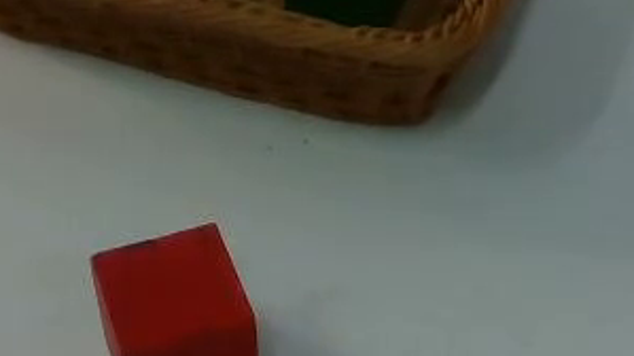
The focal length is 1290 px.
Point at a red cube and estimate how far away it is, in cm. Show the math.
Pixel: (174, 325)
Edges: (108, 347), (251, 306)
Apparent size = √((251 − 108)² + (347 − 306)²) = 149 px
Real size ≈ 5.1 cm
Distance from the camera = focal length × real size / apparent size = 1290 × 5.1 / 149 = 44.2 cm
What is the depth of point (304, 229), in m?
0.538
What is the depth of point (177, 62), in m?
0.590
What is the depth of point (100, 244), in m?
0.534
